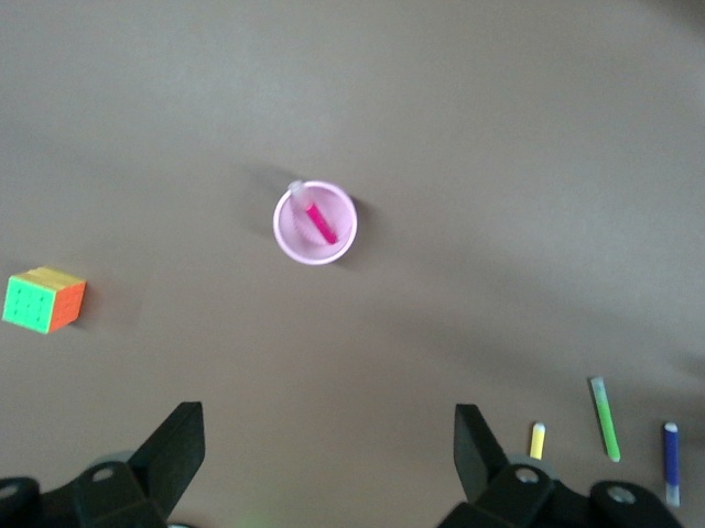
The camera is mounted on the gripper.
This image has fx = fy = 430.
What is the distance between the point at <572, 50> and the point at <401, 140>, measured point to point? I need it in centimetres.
I get 22.3 cm.

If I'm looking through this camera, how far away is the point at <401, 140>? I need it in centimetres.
52.7 cm, roughly.

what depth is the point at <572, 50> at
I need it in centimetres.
Maybe 49.7 cm.

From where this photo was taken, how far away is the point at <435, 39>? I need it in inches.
Its depth is about 19.7 in.

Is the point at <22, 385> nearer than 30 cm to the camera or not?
no

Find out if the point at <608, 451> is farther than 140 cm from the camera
no

